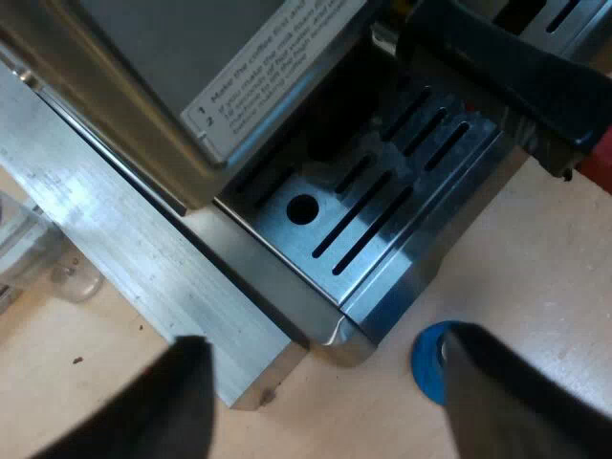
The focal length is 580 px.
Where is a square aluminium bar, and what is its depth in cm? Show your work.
Location: (125, 258)
Edges: (90, 259), (147, 201)
Size in pixels = √((147 - 90)² + (259 - 201)²) = 81 px
Actual size ≈ 4.9 cm
Distance from the camera = focal length × actual size / size in pixels = 580 × 4.9 / 81 = 35.1 cm
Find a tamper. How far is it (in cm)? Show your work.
Location: (427, 359)
Edges: (425, 394), (437, 323)
Size in pixels = √((437 - 425)² + (394 - 323)²) = 72 px
Actual size ≈ 4.2 cm
Distance from the camera = focal length × actual size / size in pixels = 580 × 4.2 / 72 = 33.8 cm
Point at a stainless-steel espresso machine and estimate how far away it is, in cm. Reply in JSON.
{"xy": [142, 76], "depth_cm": 10.9}
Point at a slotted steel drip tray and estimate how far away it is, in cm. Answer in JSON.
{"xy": [382, 305], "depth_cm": 32.2}
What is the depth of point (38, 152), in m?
0.389
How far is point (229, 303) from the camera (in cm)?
33.3
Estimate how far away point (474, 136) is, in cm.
32.9
